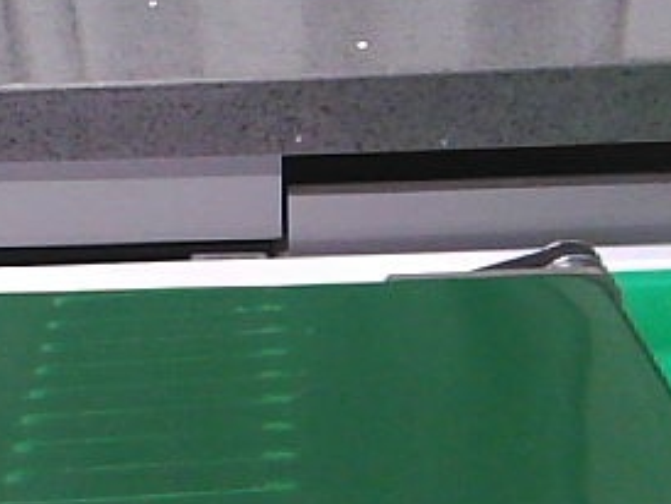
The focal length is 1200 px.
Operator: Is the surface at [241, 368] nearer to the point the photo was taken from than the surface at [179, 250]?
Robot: yes
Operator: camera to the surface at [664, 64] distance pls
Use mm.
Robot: around 591 mm
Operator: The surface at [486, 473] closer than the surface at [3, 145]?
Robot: yes
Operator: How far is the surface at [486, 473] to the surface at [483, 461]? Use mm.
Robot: around 6 mm
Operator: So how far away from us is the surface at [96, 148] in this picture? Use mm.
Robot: around 587 mm
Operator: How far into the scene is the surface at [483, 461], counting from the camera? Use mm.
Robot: around 332 mm
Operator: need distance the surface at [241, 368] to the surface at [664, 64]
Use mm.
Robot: around 304 mm
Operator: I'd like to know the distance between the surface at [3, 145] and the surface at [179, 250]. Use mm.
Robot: around 107 mm
